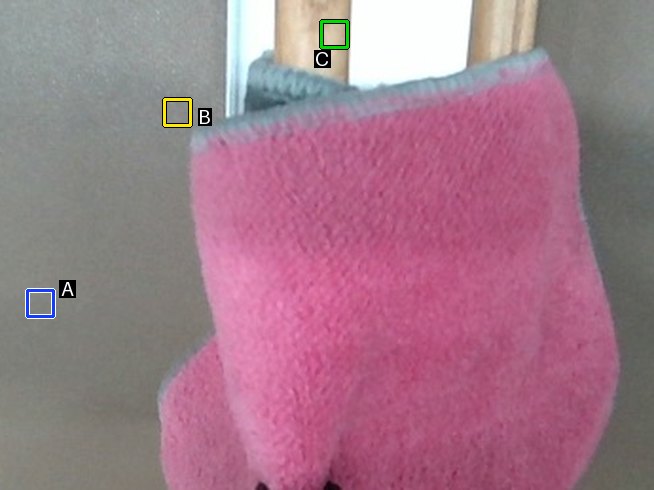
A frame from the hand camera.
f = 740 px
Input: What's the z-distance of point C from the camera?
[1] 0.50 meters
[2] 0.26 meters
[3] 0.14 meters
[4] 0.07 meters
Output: 3
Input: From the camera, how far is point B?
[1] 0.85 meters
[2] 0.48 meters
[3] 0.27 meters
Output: 3
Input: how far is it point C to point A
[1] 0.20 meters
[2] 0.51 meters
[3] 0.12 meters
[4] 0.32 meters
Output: 1
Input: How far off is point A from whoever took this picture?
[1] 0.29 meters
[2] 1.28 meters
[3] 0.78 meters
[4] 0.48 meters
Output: 1
